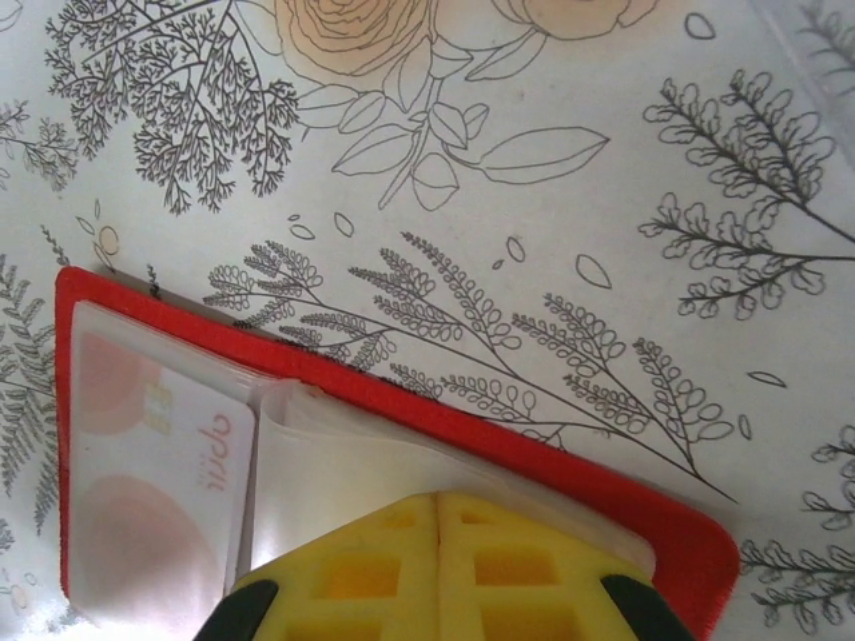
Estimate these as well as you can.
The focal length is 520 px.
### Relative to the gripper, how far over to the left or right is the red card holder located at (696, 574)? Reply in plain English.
The arm's lateral step to align the jaws with the red card holder located at (696, 574) is 41 mm right.

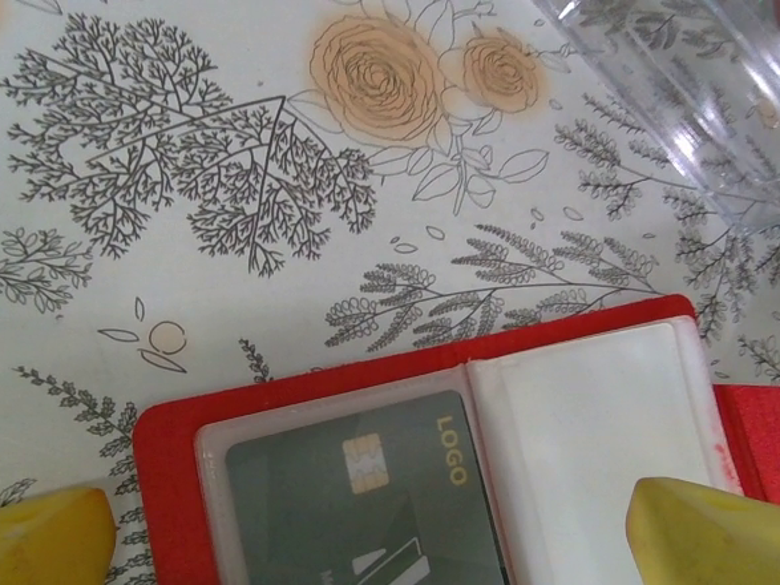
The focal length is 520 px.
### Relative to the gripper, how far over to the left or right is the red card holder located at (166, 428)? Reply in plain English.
The arm's lateral step to align the jaws with the red card holder located at (166, 428) is 40 mm left.

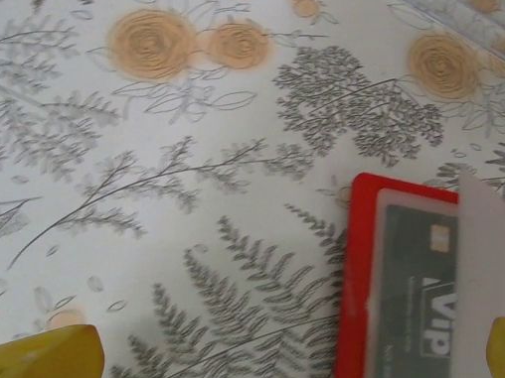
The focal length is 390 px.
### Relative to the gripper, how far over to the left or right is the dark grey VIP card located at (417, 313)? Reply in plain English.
The arm's lateral step to align the jaws with the dark grey VIP card located at (417, 313) is 51 mm right.

